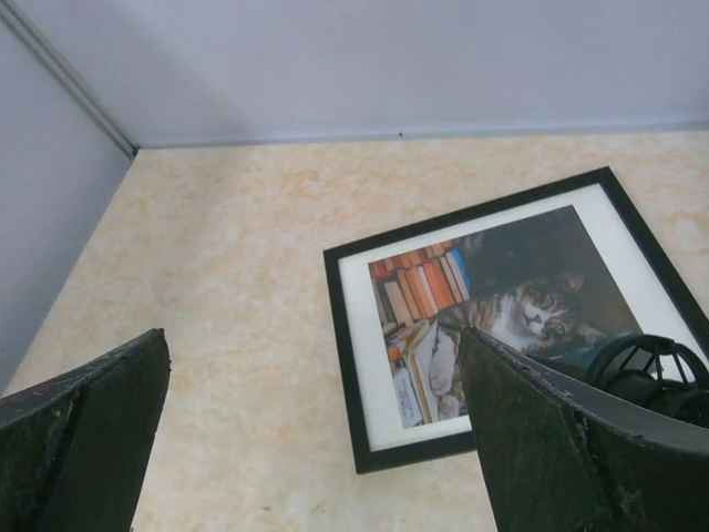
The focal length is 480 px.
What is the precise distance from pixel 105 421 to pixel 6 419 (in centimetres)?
2.7

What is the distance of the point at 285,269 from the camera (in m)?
0.78

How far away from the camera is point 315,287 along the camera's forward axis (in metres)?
0.75

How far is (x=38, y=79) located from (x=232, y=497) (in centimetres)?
85.1

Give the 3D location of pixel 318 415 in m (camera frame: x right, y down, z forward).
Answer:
(-0.049, 0.201, 0.643)

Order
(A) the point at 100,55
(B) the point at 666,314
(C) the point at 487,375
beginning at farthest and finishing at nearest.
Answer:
(A) the point at 100,55, (B) the point at 666,314, (C) the point at 487,375

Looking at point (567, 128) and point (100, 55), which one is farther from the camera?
point (100, 55)

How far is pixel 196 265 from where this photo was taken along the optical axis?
2.752 feet

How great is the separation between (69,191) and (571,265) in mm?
956

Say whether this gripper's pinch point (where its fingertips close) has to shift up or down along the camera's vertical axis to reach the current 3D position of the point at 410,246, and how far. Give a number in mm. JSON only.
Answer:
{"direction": "up", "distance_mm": 51}

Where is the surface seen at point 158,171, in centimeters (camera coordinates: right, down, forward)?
(-42.2, -20.4, 100.8)

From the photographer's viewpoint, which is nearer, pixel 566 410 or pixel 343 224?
pixel 566 410

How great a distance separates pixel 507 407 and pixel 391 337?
56.7 cm

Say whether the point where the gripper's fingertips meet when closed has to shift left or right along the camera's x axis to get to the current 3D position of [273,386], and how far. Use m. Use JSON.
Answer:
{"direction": "left", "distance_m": 0.105}

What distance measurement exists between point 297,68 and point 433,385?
56.3 centimetres

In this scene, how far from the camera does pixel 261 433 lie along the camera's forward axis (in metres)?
0.65

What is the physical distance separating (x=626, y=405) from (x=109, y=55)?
1031mm

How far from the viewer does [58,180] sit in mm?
942

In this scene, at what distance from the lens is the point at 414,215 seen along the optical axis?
0.77 meters

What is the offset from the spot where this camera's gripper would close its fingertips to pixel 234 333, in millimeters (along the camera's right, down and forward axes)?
(-177, 84, 596)

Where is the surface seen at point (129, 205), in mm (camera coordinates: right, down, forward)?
(-473, -127, 976)

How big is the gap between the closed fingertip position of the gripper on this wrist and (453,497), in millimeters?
489

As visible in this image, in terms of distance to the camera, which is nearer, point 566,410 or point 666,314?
point 566,410

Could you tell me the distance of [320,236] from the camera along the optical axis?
79.9 centimetres

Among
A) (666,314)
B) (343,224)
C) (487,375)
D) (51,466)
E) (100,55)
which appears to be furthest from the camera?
(100,55)

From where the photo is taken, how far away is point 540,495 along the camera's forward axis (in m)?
0.10

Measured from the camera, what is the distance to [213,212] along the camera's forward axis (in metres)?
0.90
